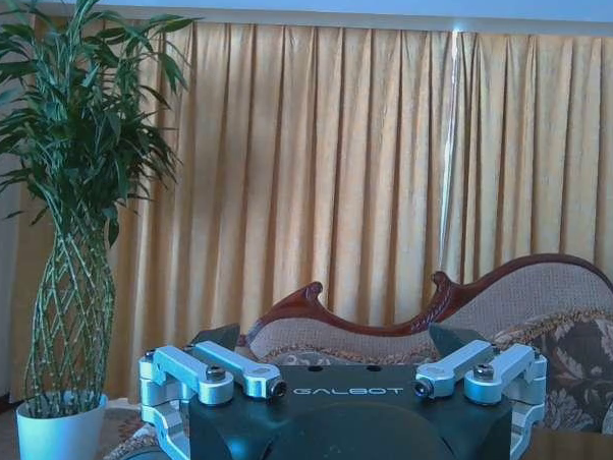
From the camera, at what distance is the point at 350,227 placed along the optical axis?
233.8cm

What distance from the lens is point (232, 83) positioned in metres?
2.415

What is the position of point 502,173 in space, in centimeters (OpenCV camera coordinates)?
(116.4, -33.6, 235.5)

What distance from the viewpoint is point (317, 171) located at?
2377 millimetres

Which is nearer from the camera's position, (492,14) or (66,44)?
(66,44)

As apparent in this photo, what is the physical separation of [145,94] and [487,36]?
2065mm

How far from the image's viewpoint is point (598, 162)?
231.1 centimetres

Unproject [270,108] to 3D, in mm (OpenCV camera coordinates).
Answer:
(-215, -723, 2403)

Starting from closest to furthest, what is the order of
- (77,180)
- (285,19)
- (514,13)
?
(77,180) → (514,13) → (285,19)

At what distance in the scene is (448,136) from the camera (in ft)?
7.656

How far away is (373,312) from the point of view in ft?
7.670

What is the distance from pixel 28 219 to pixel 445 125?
250.9cm

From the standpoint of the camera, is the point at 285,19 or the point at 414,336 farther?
the point at 285,19

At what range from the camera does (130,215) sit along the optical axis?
2.409 m

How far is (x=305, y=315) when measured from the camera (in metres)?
1.785

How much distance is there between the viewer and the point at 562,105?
2344 mm

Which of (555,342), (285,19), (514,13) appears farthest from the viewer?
(285,19)

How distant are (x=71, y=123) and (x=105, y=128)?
12.0 cm

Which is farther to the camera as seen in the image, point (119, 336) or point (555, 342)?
point (119, 336)

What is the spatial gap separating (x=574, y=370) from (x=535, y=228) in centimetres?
110.6

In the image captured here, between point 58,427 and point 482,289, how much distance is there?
6.101ft

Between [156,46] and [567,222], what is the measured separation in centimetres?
265.2

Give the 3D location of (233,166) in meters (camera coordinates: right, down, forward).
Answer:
(-0.432, -0.378, 2.402)
